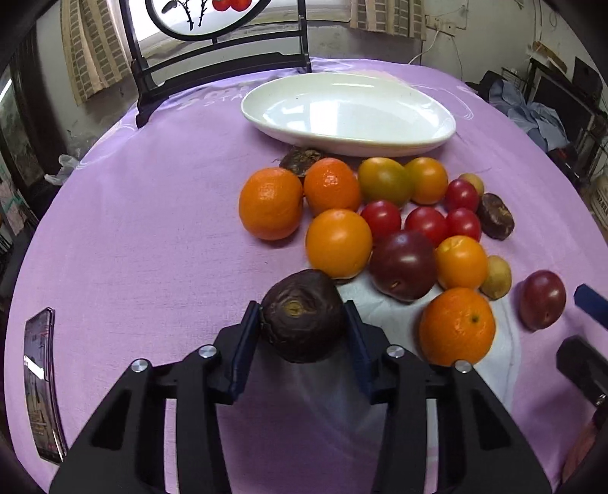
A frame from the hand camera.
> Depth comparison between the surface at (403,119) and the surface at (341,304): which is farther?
It's the surface at (403,119).
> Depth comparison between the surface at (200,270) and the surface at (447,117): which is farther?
It's the surface at (447,117).
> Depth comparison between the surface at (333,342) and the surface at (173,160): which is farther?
It's the surface at (173,160).
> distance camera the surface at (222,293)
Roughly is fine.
It's about 135 mm away.
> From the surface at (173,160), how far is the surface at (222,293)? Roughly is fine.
About 183 mm, straight-line.
